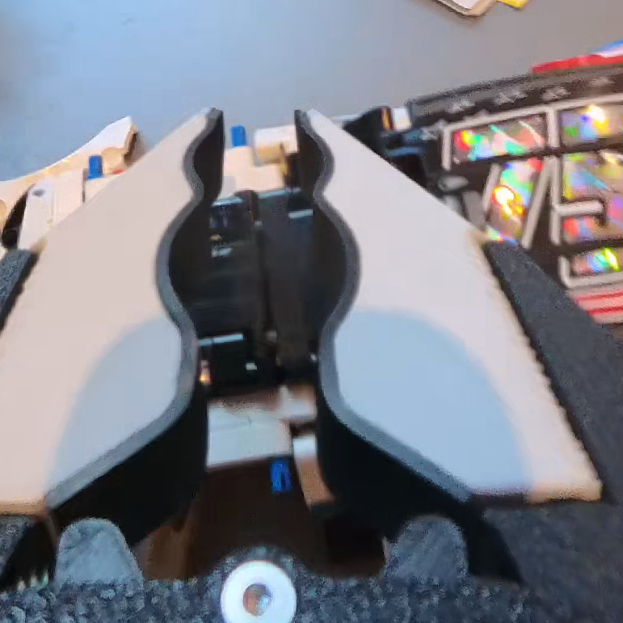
the spot at pixel (482,483) observed depth	3 inches
the spot at pixel (239,330) z-depth	7 inches
distance the spot at pixel (228,300) to the spot at pixel (371,362)	4 inches
more distant of the spot at pixel (228,300) / the spot at pixel (470,512)	the spot at pixel (228,300)
closest to lens, the spot at pixel (65,3) or the spot at pixel (447,250)	the spot at pixel (447,250)
